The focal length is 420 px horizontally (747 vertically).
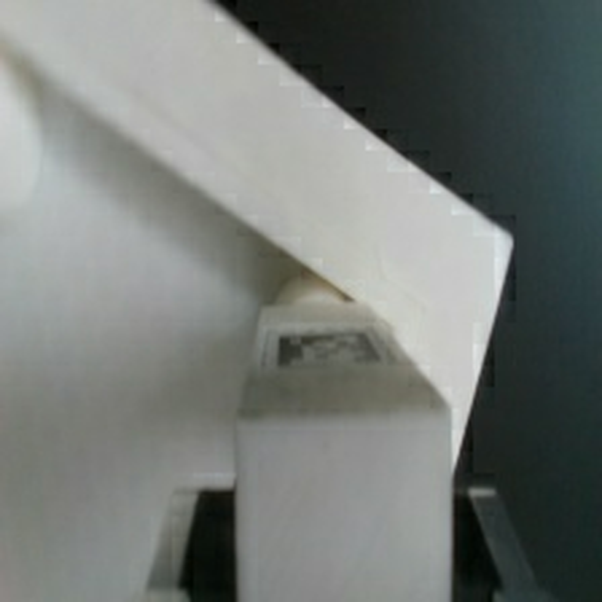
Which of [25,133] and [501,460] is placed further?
[501,460]

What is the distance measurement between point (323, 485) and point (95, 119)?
11.8cm

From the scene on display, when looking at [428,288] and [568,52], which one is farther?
[568,52]

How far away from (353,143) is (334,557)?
7.4 centimetres

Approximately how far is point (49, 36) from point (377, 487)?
109mm

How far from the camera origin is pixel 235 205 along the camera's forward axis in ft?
0.391

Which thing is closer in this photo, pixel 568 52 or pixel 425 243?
pixel 425 243

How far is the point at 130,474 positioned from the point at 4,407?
0.046m

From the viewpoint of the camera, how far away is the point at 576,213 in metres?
0.154

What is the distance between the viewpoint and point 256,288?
0.488 feet

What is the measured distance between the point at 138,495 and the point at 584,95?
0.178m

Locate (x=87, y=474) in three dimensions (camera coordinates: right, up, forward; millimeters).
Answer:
(-79, -36, 154)

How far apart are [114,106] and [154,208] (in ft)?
0.105

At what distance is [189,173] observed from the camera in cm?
11.8

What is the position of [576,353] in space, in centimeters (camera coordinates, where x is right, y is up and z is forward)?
(10.1, -1.2, 15.9)

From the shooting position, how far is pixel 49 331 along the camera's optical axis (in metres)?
0.148

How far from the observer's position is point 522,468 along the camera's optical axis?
0.537 ft

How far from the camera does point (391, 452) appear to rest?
61 mm

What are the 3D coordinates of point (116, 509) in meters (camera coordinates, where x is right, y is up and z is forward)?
(-0.069, -0.044, 0.156)

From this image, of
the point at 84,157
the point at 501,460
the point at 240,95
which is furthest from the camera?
the point at 501,460

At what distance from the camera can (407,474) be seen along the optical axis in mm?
61

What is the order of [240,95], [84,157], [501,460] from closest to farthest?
[240,95], [84,157], [501,460]

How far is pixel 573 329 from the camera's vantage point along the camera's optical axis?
158 millimetres
